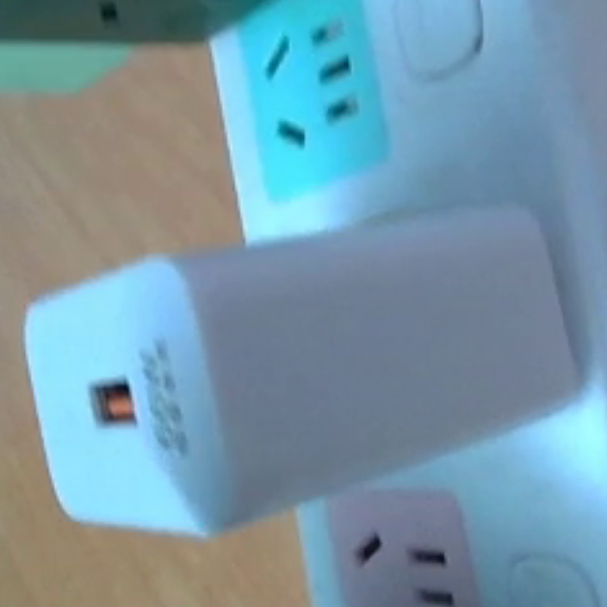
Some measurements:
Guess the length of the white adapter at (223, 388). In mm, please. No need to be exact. End to end, the white adapter at (223, 388) spans about 68 mm.
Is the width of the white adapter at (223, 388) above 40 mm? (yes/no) no
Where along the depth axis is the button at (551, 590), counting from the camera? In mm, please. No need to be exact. Along the camera's viewing axis, the button at (551, 590) is 137 mm out.
